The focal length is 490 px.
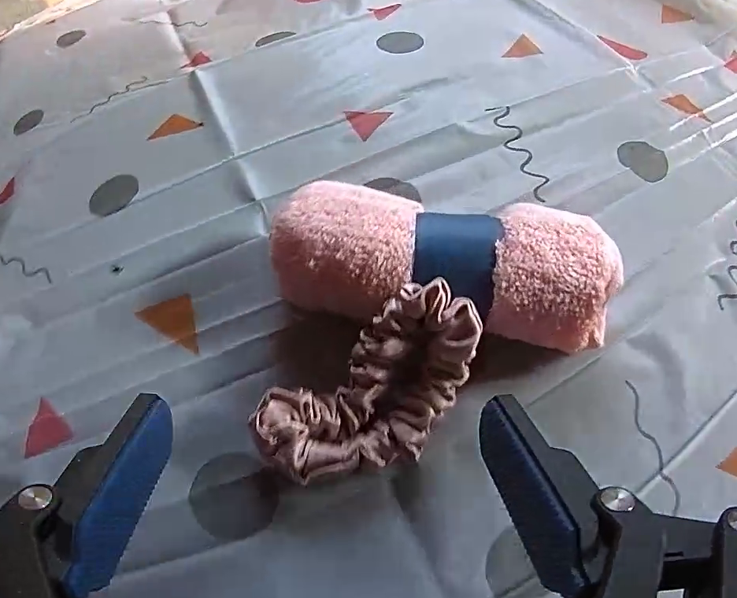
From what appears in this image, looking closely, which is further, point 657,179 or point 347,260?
point 657,179

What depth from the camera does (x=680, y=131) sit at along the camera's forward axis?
227mm

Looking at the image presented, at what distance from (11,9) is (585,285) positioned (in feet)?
2.942

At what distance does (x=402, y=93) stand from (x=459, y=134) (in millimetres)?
47

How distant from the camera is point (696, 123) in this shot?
0.230 meters

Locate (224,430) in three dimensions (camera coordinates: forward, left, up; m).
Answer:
(0.162, 0.050, -0.047)

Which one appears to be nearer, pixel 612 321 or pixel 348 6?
pixel 612 321

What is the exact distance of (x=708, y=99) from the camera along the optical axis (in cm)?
24.1

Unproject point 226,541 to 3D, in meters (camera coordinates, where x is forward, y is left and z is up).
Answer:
(0.141, 0.045, -0.081)

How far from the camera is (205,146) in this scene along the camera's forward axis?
0.243m

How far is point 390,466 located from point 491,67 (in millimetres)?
232

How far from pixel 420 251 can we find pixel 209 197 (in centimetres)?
12.1

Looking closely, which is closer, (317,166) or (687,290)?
(687,290)

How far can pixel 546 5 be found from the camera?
0.298 m

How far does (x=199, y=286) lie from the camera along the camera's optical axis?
19.5 cm

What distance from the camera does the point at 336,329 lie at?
0.593ft

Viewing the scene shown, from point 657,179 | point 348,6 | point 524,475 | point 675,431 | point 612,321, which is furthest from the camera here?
point 348,6

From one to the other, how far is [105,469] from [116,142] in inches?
9.51

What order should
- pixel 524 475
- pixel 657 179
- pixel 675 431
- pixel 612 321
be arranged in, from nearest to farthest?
1. pixel 524 475
2. pixel 675 431
3. pixel 612 321
4. pixel 657 179

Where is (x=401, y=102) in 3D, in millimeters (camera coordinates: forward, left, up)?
(249, -20, 106)

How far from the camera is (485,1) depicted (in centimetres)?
30.6

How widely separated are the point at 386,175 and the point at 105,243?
141 millimetres

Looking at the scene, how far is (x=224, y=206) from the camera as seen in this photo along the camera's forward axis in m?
0.218
